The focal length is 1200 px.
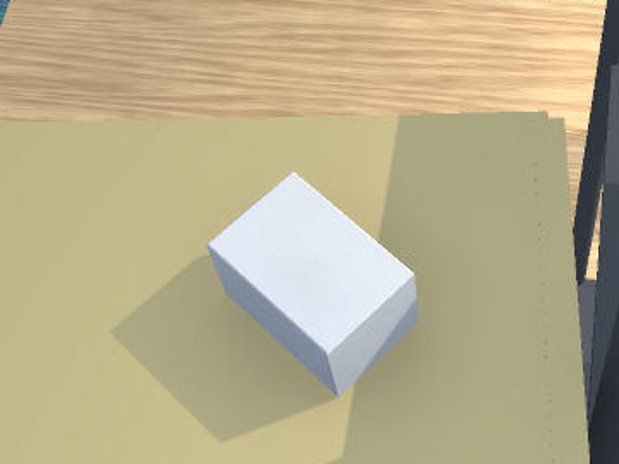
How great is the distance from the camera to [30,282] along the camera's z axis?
1.413ft

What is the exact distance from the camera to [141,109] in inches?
42.39

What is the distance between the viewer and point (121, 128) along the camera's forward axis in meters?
0.459

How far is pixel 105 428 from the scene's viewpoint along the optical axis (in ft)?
1.313

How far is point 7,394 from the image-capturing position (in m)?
0.411
